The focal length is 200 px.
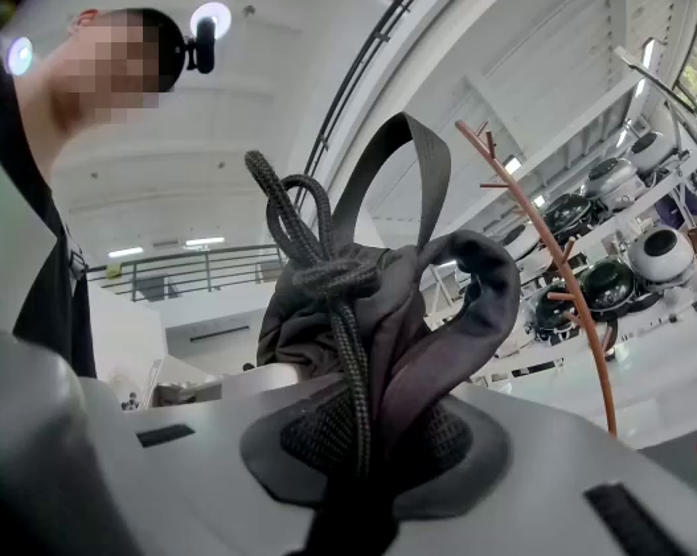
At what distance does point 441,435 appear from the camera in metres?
0.062

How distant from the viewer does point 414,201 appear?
2.590 metres

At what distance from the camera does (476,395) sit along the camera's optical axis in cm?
6.5

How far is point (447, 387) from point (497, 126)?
2870 millimetres

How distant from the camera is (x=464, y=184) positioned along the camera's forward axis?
2407 mm

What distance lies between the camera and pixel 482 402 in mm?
61

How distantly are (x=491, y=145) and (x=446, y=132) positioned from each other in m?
1.664

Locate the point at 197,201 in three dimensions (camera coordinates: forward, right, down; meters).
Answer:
(3.889, -3.398, -1.656)

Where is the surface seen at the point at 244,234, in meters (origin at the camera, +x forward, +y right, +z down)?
(4.423, -2.419, -0.982)

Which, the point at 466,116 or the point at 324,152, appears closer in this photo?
the point at 466,116

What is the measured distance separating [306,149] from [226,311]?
2.994 m

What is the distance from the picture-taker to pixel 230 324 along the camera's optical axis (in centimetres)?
369.1

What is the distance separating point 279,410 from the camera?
0.224ft

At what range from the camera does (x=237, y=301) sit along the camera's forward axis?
3487 millimetres

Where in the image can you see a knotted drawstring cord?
[328, 287]

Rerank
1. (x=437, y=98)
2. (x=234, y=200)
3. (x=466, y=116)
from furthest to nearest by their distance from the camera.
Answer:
1. (x=234, y=200)
2. (x=466, y=116)
3. (x=437, y=98)

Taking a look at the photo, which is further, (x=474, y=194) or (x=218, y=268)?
(x=218, y=268)

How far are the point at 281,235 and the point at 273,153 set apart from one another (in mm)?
4437
